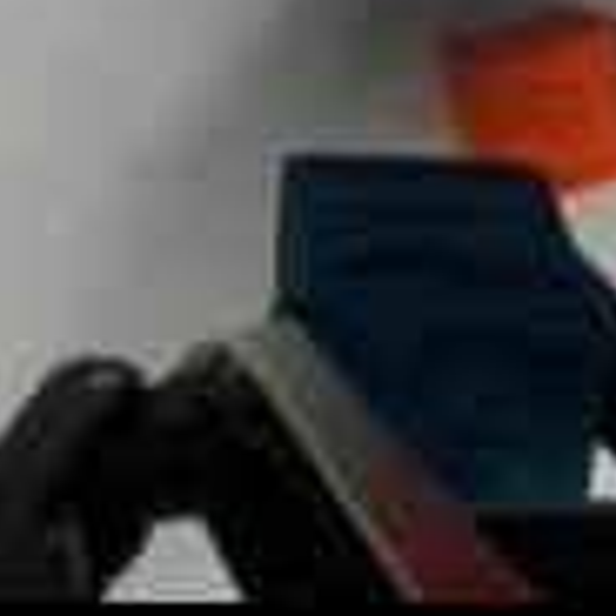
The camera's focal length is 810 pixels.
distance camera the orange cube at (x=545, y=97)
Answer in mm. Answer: ~273 millimetres
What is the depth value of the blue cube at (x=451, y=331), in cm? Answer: ~13 centimetres
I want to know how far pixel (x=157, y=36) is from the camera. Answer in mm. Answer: ~302 millimetres
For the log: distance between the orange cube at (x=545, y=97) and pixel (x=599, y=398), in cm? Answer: ~17 centimetres
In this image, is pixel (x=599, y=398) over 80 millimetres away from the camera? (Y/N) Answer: Y
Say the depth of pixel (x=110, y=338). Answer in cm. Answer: ~36 centimetres
